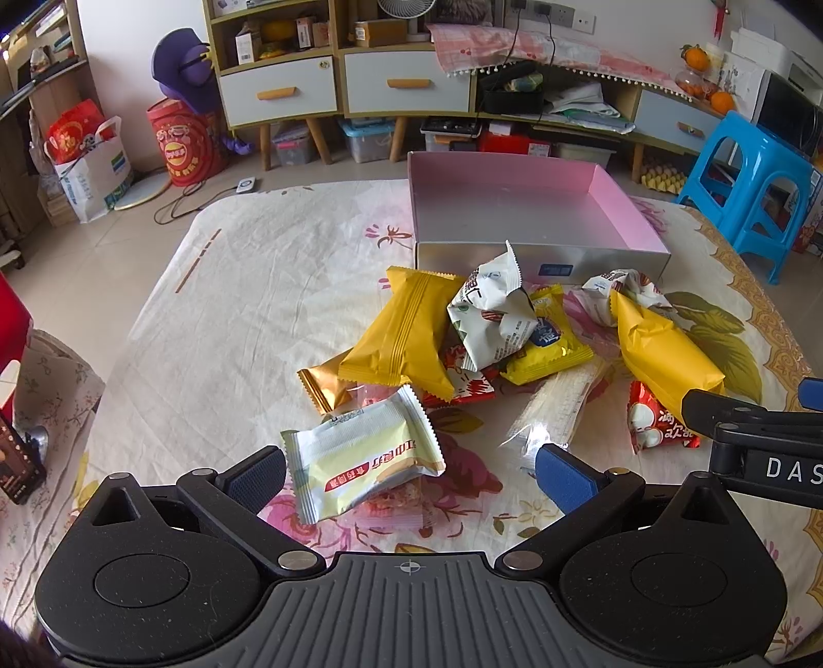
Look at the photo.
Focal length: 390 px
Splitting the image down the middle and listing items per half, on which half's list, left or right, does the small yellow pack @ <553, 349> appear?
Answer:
right
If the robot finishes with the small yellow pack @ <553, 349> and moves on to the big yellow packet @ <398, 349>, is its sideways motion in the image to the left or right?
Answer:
left
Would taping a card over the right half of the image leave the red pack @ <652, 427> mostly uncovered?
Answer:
no
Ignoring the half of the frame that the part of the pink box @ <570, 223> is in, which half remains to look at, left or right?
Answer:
left
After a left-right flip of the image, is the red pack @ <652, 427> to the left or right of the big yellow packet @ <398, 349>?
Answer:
left
